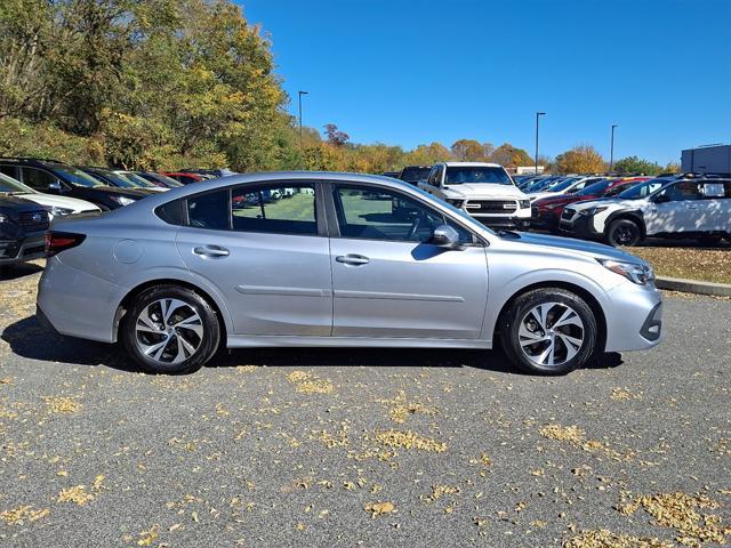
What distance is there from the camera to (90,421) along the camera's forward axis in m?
3.98

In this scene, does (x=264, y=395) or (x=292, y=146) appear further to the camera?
(x=292, y=146)

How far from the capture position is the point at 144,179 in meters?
17.8

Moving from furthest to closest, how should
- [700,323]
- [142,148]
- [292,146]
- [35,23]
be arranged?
[292,146] → [142,148] → [35,23] → [700,323]

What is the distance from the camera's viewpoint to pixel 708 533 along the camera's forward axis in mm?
2834

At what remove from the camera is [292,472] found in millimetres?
3373

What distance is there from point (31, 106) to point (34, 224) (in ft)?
64.6

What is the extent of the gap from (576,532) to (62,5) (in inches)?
1064

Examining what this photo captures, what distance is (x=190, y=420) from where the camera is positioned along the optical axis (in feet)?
13.2

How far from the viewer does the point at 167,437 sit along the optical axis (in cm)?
377

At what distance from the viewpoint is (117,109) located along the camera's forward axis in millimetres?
27484

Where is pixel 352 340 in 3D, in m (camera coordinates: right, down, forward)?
(-0.10, 0.52, 4.91)

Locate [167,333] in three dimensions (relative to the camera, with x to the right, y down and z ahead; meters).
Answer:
(-1.52, 0.46, 4.82)

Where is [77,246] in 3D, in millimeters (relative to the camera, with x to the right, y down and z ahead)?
(-2233, -217, 4863)

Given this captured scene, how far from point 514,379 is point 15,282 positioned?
6.95 m

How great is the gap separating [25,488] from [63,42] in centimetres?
2550

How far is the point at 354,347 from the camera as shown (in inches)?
204

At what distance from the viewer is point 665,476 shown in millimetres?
3361

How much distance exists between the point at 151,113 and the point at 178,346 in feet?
88.1

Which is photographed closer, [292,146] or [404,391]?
[404,391]

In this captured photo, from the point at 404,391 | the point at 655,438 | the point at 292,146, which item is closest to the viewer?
the point at 655,438

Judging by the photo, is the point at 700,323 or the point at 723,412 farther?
the point at 700,323

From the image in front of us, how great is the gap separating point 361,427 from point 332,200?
1879 mm
